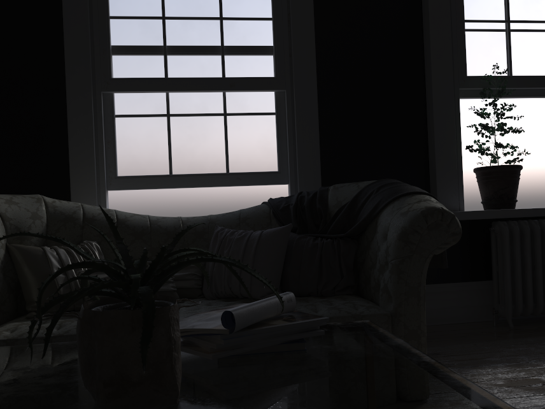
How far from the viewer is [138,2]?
427 cm

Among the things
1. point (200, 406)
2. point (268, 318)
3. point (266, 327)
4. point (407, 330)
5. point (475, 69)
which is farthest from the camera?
point (475, 69)

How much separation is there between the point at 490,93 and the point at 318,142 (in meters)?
1.53

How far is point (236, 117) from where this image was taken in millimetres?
4382

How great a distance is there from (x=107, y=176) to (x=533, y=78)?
137 inches

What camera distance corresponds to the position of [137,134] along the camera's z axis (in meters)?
4.29

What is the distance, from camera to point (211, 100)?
4366mm

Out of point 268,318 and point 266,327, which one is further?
point 268,318

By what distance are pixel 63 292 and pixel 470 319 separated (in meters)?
3.14

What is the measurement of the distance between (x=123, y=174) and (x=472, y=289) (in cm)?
292

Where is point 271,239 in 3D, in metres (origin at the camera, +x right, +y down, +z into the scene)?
(-0.01, 0.21, 3.36)

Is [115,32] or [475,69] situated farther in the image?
[475,69]

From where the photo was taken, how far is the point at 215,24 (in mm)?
4332

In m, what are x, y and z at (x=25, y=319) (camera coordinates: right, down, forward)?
(-1.29, 0.60, 3.00)

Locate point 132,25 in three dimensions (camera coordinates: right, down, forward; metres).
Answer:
(-1.04, -1.33, 4.26)

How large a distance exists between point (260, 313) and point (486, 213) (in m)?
3.37

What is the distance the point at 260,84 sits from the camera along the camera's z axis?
4.33 metres

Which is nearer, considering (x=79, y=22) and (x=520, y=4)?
(x=79, y=22)

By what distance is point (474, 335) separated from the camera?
4069mm

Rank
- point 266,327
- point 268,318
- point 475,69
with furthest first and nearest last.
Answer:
point 475,69 > point 268,318 > point 266,327

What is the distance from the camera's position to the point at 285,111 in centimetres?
440

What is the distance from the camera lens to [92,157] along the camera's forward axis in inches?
163

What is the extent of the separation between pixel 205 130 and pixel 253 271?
11.0 ft
